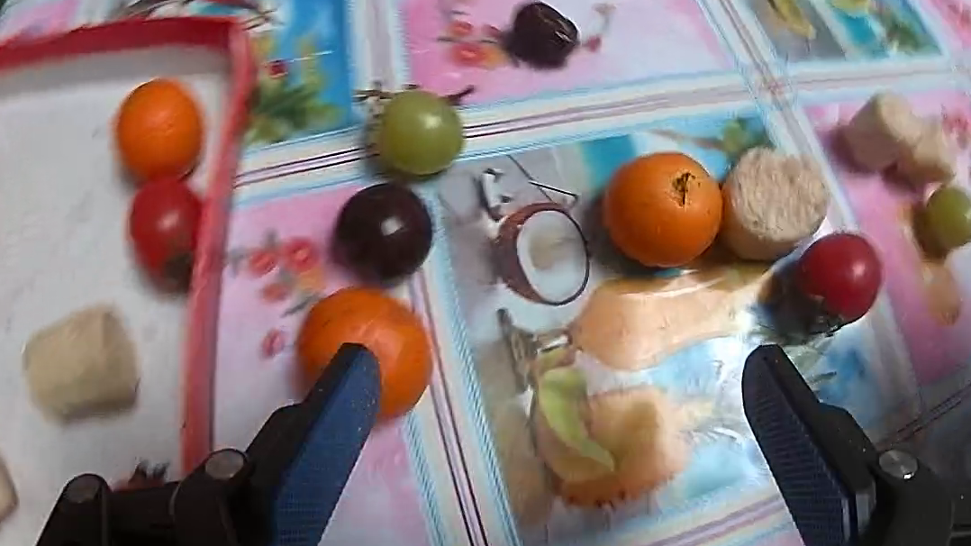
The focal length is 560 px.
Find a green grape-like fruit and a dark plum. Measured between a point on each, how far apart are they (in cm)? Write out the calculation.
Green grape-like fruit: pixel (419, 131), depth ≈ 15.9 cm
Dark plum: pixel (382, 232), depth ≈ 14.4 cm
Difference in the image plane ≈ 3.0 cm
Depth difference = 15.9 - 14.4 = 1.5 cm
Distance = √(difference in the image plane² + depth difference²) = √(3.0² + 1.5²) = 3.4 cm
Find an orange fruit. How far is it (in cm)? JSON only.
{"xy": [158, 128], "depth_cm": 13.9}
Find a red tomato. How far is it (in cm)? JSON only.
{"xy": [163, 222], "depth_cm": 12.8}
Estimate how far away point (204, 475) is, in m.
0.065
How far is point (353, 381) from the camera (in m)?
0.099
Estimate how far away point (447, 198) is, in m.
0.173
